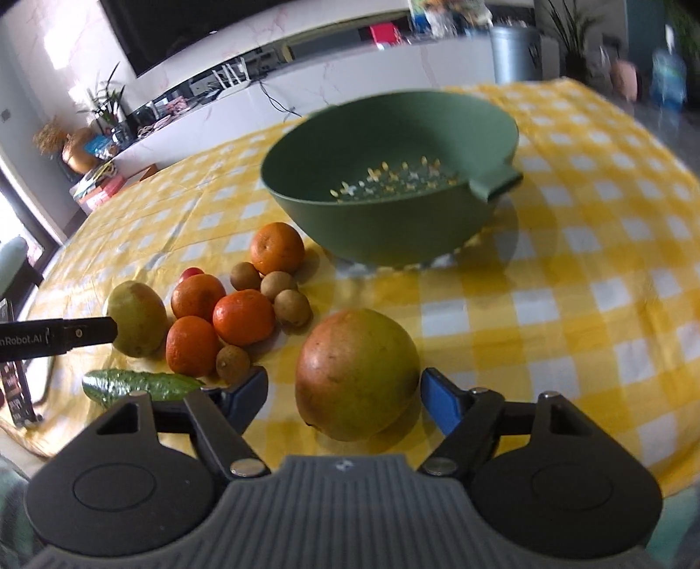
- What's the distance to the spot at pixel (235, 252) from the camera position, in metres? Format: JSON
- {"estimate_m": 0.31}
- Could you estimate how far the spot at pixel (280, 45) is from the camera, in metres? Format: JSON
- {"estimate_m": 1.45}
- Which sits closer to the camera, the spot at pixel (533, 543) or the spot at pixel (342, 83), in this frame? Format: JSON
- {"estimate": "spot at pixel (533, 543)"}
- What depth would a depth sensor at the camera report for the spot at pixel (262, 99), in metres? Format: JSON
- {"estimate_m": 1.48}
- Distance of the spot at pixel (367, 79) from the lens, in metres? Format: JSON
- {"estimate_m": 1.39}
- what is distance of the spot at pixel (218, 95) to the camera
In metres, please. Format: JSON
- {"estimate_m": 1.51}
